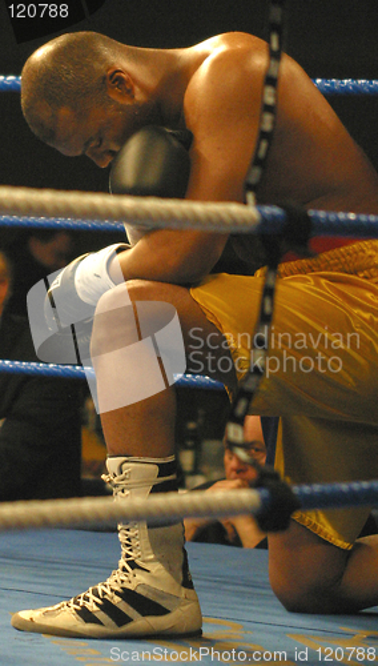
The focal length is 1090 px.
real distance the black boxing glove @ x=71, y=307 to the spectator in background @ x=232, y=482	1.23 m
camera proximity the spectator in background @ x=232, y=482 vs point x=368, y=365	point x=368, y=365
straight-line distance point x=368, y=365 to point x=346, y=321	0.08 m
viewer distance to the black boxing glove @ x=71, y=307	2.07 m
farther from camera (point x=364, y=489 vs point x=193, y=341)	point x=193, y=341
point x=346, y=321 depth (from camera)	1.80 m
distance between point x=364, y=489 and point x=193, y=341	0.49 m
